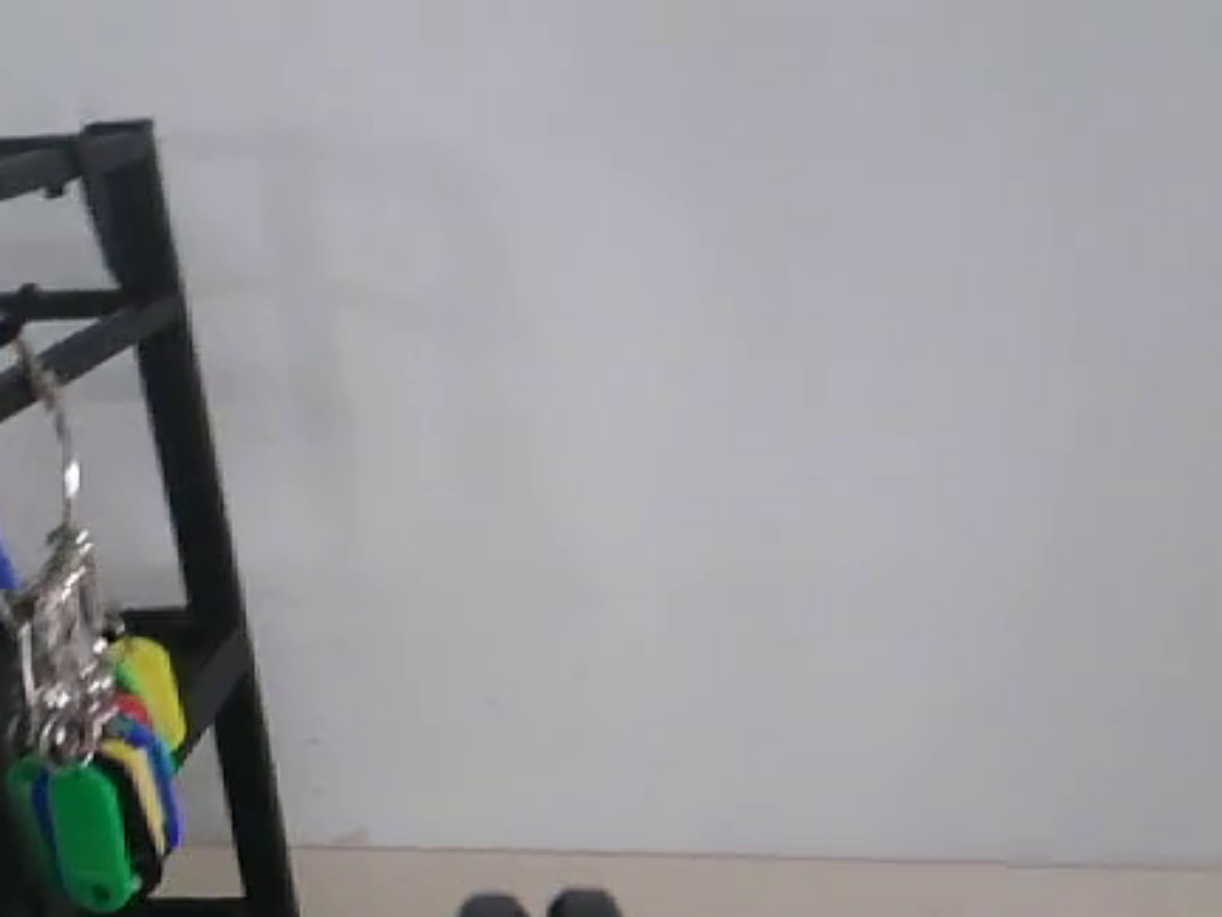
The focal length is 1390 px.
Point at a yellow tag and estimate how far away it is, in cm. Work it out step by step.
Position in the image: (142, 658)
Edges: (130, 638), (185, 734)
Size in the image = sqrt((185 - 130)^2 + (734 - 638)^2) = 111 px
Real size: about 4.0 cm
Depth = focal length * real size / size in the image = 1390 * 4.0 / 111 = 50.1 cm
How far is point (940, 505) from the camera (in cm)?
64.0
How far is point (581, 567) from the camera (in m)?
0.680
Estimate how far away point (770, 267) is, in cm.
60.6
